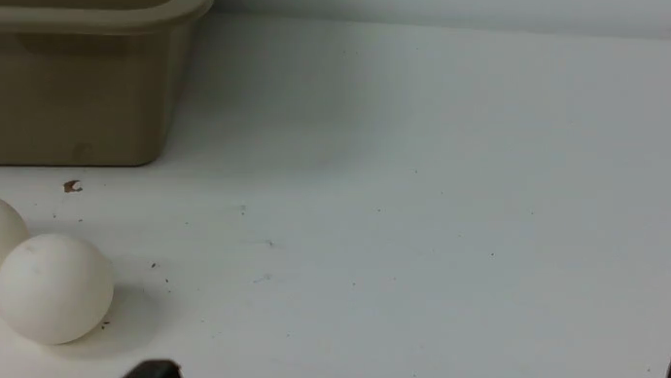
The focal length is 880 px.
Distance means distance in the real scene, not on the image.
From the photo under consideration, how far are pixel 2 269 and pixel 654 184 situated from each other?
0.303 meters

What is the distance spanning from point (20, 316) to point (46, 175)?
0.124 m

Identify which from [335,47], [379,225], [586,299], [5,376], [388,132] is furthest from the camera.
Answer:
[335,47]

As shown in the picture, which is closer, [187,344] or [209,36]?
[187,344]

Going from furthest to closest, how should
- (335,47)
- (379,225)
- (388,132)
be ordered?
(335,47)
(388,132)
(379,225)

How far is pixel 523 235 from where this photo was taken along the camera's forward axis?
0.399 metres

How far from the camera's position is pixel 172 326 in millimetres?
347

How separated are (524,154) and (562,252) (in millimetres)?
83

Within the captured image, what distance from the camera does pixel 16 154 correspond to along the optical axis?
16.81 inches

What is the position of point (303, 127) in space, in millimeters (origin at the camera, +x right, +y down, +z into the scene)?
(-17, -33, 476)

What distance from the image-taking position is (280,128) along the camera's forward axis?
1.553ft

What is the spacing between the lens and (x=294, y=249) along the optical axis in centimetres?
38.8

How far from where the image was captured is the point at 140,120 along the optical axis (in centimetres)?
40.2

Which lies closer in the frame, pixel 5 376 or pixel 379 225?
pixel 5 376

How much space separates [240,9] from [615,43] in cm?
24.9

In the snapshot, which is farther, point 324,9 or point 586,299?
point 324,9

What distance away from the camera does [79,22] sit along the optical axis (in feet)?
1.167

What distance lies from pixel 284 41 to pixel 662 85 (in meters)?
0.236

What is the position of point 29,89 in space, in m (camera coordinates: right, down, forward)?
(-0.131, -0.043, 0.391)

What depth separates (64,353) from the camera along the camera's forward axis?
336mm

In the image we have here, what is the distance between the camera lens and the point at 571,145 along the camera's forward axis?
466 millimetres

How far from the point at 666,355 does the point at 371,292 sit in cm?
11.9

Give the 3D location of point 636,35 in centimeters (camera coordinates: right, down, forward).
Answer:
(20.1, -10.3, 57.9)
